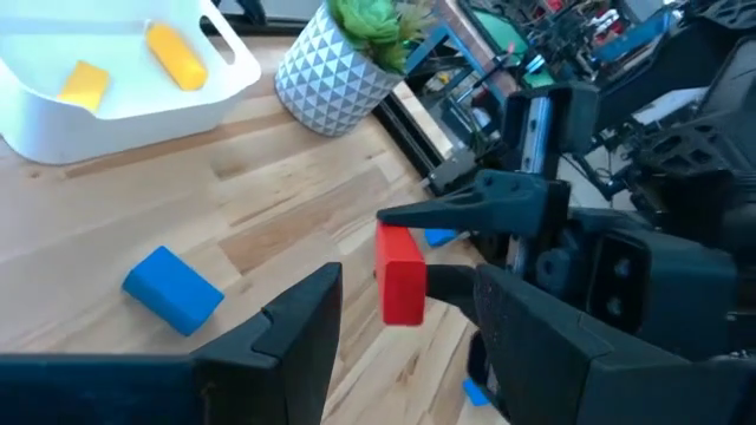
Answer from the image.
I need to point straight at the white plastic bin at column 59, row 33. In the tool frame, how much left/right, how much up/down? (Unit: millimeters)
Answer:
Left: 301 mm; up: 94 mm
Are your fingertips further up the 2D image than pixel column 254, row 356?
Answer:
Yes
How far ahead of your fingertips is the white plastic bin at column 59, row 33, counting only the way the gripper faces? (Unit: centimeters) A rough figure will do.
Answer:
Roughly 28 cm
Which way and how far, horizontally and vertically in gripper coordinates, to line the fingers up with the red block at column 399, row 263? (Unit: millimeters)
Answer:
Left: 2 mm; down: 21 mm
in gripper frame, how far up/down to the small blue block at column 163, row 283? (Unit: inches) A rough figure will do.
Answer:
Down: 3 in
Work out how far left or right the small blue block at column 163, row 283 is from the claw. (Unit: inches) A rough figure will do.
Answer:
Left: 6 in
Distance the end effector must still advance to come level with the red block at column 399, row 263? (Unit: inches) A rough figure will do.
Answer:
Roughly 2 in
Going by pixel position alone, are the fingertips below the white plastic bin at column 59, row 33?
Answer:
Yes
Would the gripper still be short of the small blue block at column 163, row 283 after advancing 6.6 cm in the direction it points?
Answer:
Yes
